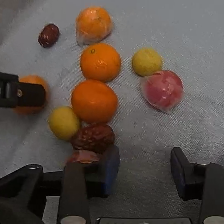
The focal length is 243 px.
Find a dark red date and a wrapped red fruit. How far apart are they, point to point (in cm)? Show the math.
Dark red date: at (93, 137), depth ≈ 16.8 cm
Wrapped red fruit: at (163, 90), depth ≈ 18.3 cm
Difference across the image ≈ 6.1 cm
Depth difference = 18.3 - 16.8 = 1.5 cm
Total distance = √(difference across the image² + depth difference²) = √(6.1² + 1.5²) = 6.3 cm
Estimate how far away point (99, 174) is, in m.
0.096
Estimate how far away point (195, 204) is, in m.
0.148
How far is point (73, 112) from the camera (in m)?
0.188
